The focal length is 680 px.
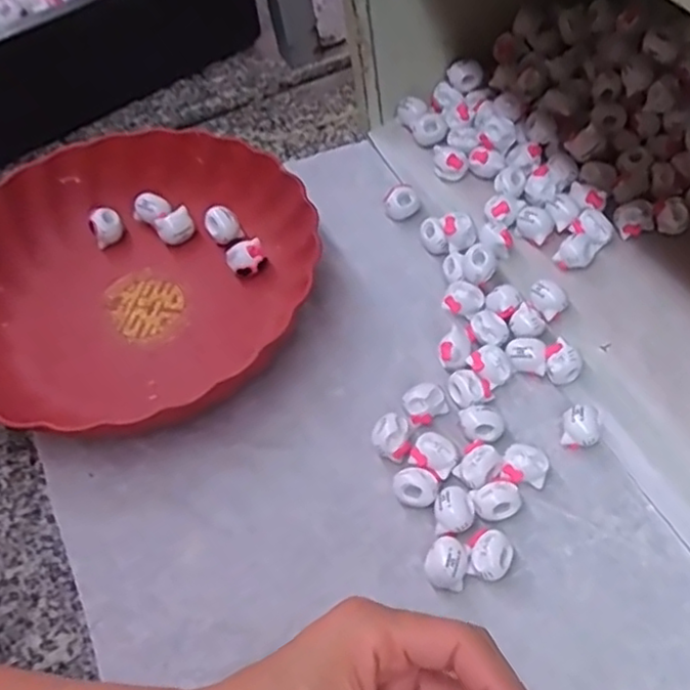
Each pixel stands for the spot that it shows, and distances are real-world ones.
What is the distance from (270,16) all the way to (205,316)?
12.13 inches

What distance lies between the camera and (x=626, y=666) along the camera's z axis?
305 millimetres

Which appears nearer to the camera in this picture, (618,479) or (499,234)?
(618,479)

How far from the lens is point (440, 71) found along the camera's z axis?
54.7cm

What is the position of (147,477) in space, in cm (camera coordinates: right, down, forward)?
(-11.2, 7.9, 40.9)

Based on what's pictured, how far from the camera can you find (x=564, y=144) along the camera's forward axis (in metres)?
0.481

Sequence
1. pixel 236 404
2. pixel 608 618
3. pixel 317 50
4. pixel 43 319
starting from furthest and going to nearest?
pixel 317 50
pixel 43 319
pixel 236 404
pixel 608 618

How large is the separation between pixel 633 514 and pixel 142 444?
0.289m

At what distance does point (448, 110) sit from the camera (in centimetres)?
52.9

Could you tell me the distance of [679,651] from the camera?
0.999 ft

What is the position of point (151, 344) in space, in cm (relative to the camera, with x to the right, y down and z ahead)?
(-12.5, 0.2, 47.5)

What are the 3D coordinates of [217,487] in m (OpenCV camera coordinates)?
(-0.071, 0.083, 0.396)

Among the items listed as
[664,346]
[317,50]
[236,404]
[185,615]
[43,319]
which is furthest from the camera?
[317,50]

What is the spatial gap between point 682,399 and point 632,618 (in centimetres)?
13.2

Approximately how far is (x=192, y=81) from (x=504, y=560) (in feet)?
1.640

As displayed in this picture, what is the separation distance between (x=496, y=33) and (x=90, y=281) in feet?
1.161

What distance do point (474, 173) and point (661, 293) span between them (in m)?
0.164

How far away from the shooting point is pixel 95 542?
0.391 m

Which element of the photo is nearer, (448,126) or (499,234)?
(499,234)

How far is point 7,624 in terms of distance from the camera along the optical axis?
37.3 cm

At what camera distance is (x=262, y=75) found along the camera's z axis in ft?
2.099

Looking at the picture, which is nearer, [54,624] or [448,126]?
[54,624]

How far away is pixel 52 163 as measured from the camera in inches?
20.94
